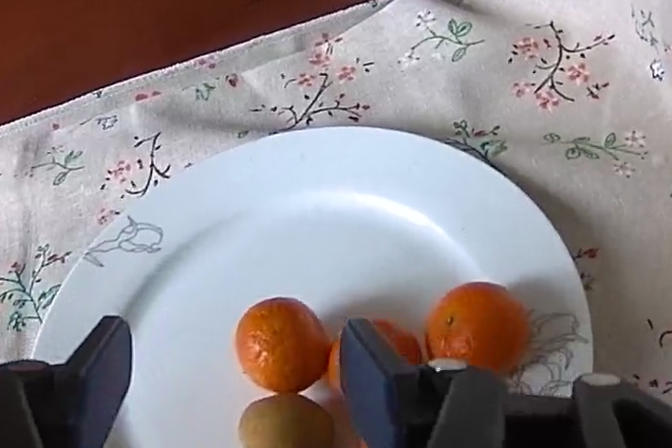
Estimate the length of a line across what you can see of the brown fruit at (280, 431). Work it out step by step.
Actual span ≈ 2.9 cm
Edges: (238, 436), (333, 427)
Apparent span = √((333 - 238)² + (436 - 427)²) = 95 px
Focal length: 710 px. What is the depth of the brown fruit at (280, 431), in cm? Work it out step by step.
Depth = focal length × actual span / apparent span = 710 × 2.9 / 95 = 21.7 cm
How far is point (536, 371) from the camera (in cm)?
20.1
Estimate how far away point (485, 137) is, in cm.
28.4
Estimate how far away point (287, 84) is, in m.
0.351
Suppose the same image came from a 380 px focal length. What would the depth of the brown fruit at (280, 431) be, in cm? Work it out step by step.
Depth = focal length × actual span / apparent span = 380 × 2.9 / 95 = 11.6 cm
